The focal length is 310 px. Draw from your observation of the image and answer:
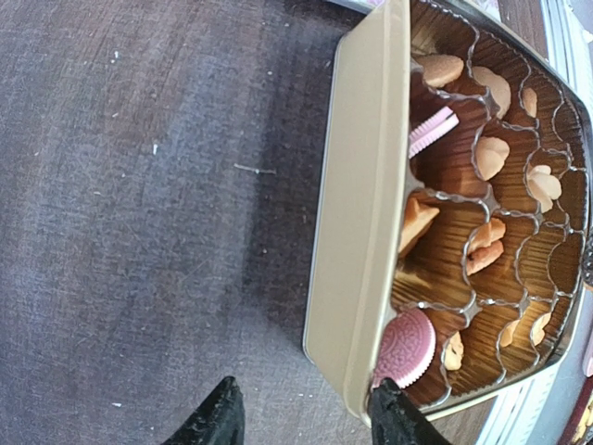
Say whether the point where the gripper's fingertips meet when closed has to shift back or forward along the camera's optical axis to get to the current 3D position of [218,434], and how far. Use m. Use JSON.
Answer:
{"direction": "back", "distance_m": 0.027}

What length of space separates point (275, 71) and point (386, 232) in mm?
90

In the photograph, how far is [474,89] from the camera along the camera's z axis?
111 millimetres

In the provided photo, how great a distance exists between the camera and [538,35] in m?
0.206

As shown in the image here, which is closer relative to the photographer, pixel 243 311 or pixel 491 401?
pixel 243 311

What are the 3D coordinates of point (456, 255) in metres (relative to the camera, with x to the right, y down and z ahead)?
(0.064, 0.010, 0.120)

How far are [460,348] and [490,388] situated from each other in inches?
1.09

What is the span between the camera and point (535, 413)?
9.88 inches

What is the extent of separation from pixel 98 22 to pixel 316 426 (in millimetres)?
235

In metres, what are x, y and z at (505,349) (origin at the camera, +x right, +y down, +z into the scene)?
(0.124, 0.072, 0.157)

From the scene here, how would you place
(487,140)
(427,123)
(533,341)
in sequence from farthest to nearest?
(533,341) → (487,140) → (427,123)

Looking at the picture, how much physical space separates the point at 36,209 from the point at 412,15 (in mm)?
181

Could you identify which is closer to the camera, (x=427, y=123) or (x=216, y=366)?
(x=427, y=123)

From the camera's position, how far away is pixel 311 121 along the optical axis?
0.137 metres

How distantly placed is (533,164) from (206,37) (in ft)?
0.607

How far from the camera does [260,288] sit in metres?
0.136

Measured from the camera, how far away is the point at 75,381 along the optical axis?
4.27 inches

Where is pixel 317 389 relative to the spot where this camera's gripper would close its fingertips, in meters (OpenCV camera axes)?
(0.006, 0.030, 0.058)

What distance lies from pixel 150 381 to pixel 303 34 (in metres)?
0.180

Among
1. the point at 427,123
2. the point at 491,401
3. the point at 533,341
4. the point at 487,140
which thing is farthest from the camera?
the point at 491,401

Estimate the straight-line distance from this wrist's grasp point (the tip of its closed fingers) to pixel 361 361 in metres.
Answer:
0.021

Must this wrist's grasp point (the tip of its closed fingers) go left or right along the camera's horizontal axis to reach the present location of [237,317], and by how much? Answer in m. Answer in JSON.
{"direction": "left", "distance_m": 0.031}

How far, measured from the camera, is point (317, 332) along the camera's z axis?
133mm

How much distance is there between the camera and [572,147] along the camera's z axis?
155mm

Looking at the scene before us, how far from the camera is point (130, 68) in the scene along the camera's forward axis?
107mm

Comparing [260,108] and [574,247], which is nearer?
[260,108]

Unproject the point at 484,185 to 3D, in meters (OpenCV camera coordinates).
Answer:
(0.071, -0.018, 0.109)
